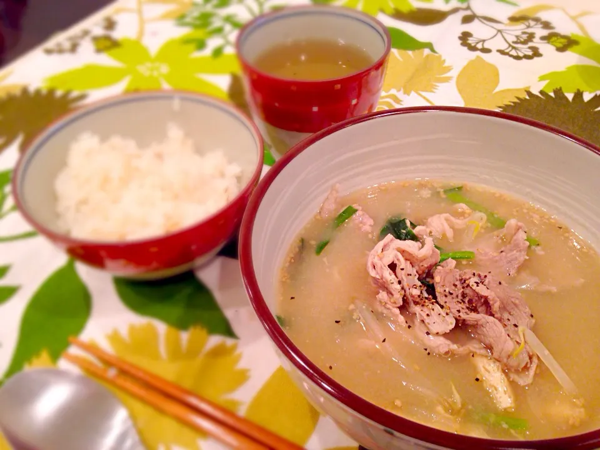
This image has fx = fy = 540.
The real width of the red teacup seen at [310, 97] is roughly 0.082 m.
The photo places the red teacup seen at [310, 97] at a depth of 0.262 m.
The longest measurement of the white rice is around 0.094 m.
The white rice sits 0.280 m from the camera.
